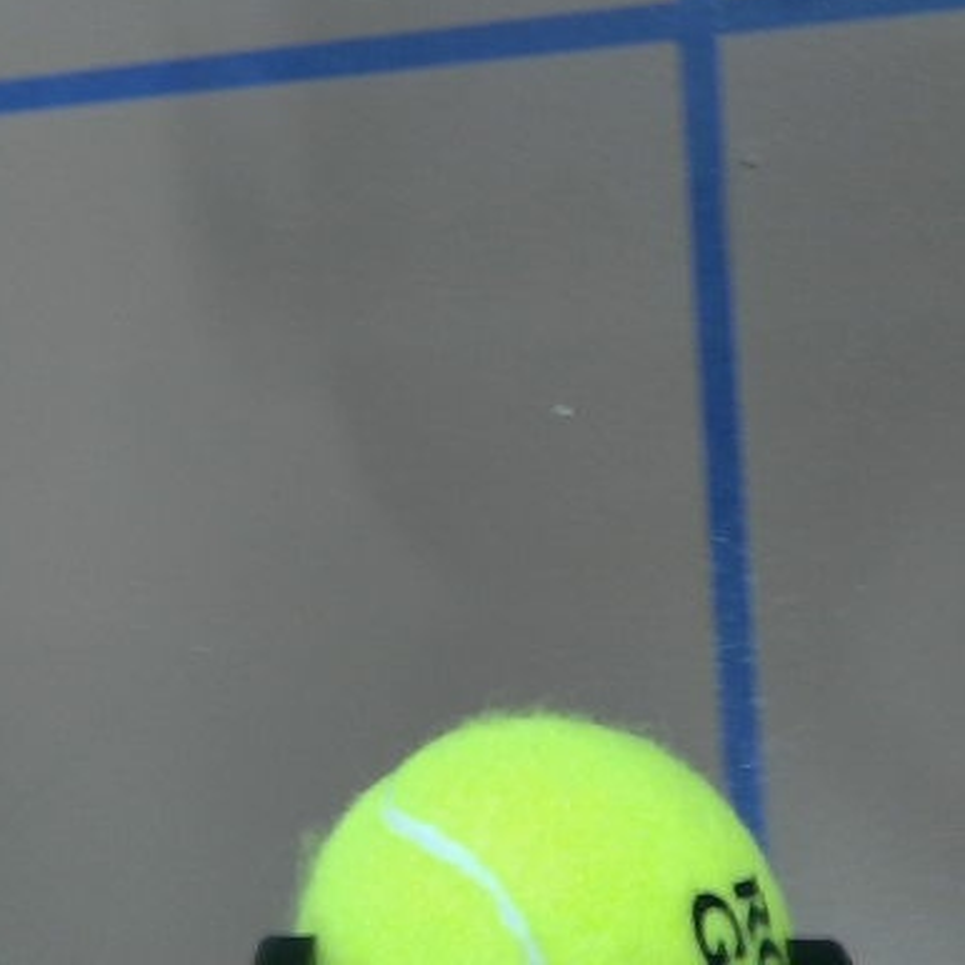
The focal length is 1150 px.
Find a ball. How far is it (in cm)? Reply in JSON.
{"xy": [541, 838], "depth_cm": 14.1}
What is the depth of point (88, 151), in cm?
33.2
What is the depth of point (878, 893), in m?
0.297
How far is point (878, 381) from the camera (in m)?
0.289
